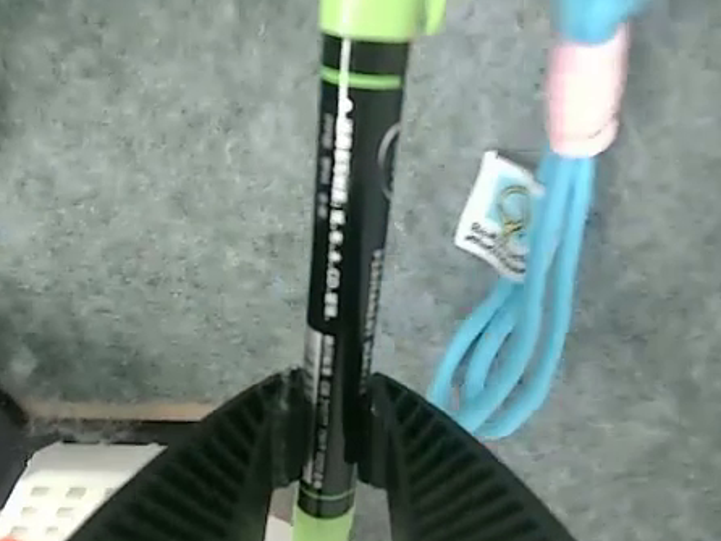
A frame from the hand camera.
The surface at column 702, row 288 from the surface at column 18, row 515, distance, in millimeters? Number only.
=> 205
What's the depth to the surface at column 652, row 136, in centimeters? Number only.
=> 19.4
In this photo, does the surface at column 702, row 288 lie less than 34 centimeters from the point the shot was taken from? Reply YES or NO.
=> YES
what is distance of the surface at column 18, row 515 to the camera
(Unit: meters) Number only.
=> 0.207
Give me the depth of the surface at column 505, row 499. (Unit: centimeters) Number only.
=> 9.9
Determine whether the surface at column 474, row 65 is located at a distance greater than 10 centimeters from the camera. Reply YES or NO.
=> YES
